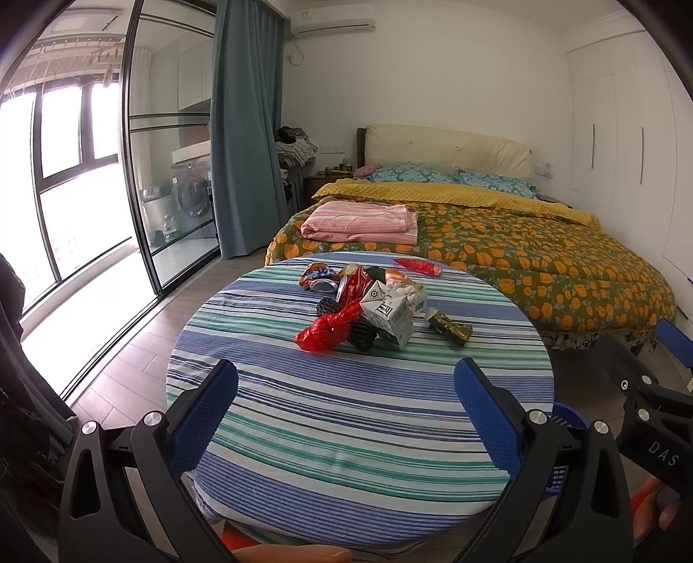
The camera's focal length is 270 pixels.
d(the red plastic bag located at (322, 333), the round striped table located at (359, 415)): 12.7 centimeters.
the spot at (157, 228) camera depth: 213.2 centimeters.
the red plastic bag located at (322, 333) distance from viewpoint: 37.0 centimeters.
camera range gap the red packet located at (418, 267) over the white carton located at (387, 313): 30.7 centimeters.
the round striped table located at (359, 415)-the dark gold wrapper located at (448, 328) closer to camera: The round striped table.
